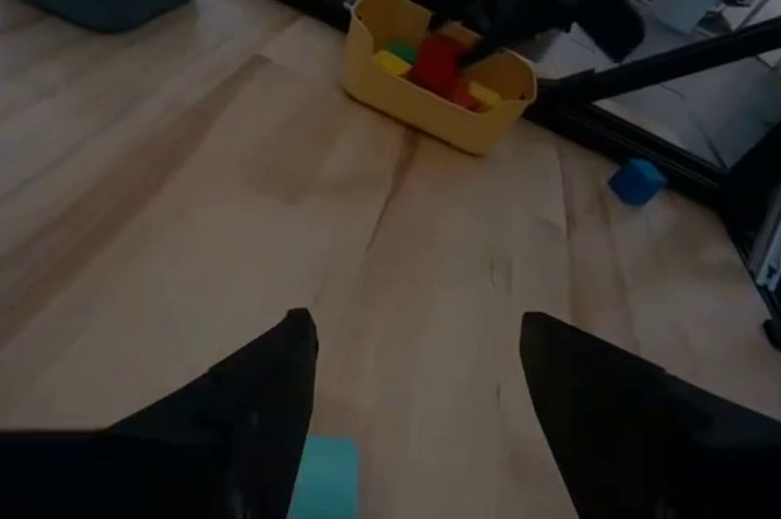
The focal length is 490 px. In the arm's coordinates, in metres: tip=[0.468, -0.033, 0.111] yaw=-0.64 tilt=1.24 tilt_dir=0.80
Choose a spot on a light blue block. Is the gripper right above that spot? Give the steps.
Light blue block: at (331, 476)
Going straight down, the gripper lands at: (318, 494)
Offset right in the image ≈ 0.003 m
Offset up in the image ≈ 0.006 m
Image right, in the arm's axes = (cos(yaw), sin(yaw)) = (cos(-0.64), sin(-0.64)) = (0.802, -0.597)
Image up, in the arm's axes = (-sin(yaw), cos(yaw)) = (0.597, 0.802)
Move = offset right × image right + offset up × image up = 0.003 × (0.802, -0.597) + 0.006 × (0.597, 0.802) = (0.006, 0.003) m
New position = tip + move = (0.468, -0.033) + (0.006, 0.003) = (0.474, -0.030) m
Length of the move = √(0.006² + 0.003²) = 0.007 m
Lined up (within 0.02 m)? 0.007 < 0.02, so yes
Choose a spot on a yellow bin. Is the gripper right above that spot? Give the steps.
Yellow bin: at (476, 120)
Going straight down, the gripper lands at: (318, 494)
Offset right in the image ≈ 0.084 m
Offset up in the image ≈ 0.274 m
Image right, in the arm's axes = (cos(yaw), sin(yaw)) = (cos(-0.64), sin(-0.64)) = (0.802, -0.597)
Image up, in the arm's axes = (-sin(yaw), cos(yaw)) = (0.597, 0.802)
Move = offset right × image right + offset up × image up = 0.084 × (0.802, -0.597) + 0.274 × (0.597, 0.802) = (0.231, 0.170) m
New position = tip + move = (0.468, -0.033) + (0.231, 0.170) = (0.699, 0.137) m
Length of the move = √(0.231² + 0.170²) = 0.287 m
Lined up (within 0.02 m)? 0.287 ≥ 0.02, so no
